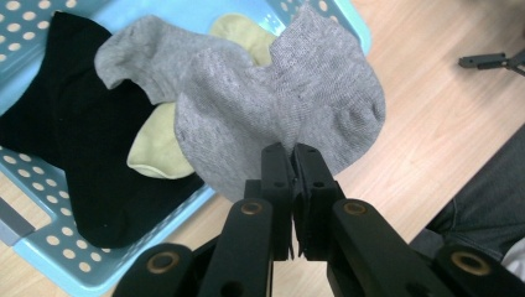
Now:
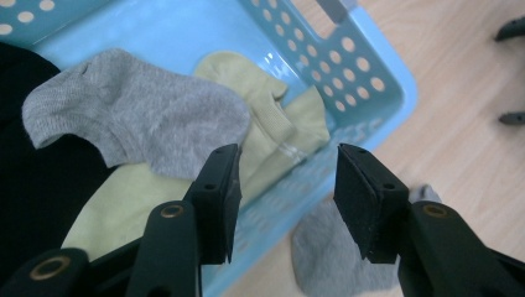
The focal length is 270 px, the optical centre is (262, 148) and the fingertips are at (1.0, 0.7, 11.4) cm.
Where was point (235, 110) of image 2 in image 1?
[242, 60]
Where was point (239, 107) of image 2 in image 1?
[245, 57]
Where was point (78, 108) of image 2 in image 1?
[131, 61]
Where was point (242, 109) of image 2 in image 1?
[247, 59]
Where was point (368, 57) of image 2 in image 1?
[336, 15]
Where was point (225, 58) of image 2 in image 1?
[233, 19]
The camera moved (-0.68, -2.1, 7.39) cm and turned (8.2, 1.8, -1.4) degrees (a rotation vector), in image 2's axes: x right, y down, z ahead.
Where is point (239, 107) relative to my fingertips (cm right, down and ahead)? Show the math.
Same point in image 1: (245, 57)
Lens distortion: small
Corrected for the turn = (245, 57) rotated by (-8.2, -1.8, 1.4) degrees = (239, 98)
Parallax in y = 98 - 107 = -9 px, too small to triangulate
Depth ≈ 18.7 cm
Right of the camera = (x - centre x) × depth / focal length = (239 - 262) × 18.7 / 270 = -1.6 cm
Down from the camera = (y - centre y) × depth / focal length = (107 - 148) × 18.7 / 270 = -2.8 cm
Offset = (right, down, depth) - fingertips = (-1.6, -2.8, 18.7) - (1.0, 0.7, 11.4) = (-2.6, -3.5, 7.3) cm
Would closing now pinch that exact spot? no
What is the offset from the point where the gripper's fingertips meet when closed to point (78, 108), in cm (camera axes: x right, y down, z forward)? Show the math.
Same point in image 1: (131, 61)
Lens distortion: small
Corrected for the turn = (131, 61) rotated by (-8.2, -1.8, 1.4) degrees = (127, 98)
Parallax in x = 127 - 78 = 49 px
Pixels from centre = 127 - 262 = -135 px
Depth = (focal length × move right - pixels from centre × move ahead) / parallax = (270 × (-0.68) - (-135) × 7.39) / 49 = (-183.6 - (-997.65)) / 49 = 814.05 / 49 = 16.6 cm
Right of the camera ≈ -11.5 cm
Down from the camera ≈ -2.5 cm
Offset = (right, down, depth) - fingertips = (-11.5, -2.5, 16.6) - (1.0, 0.7, 11.4) = (-12.5, -3.2, 5.2) cm
Would closing now pinch that exact spot? no
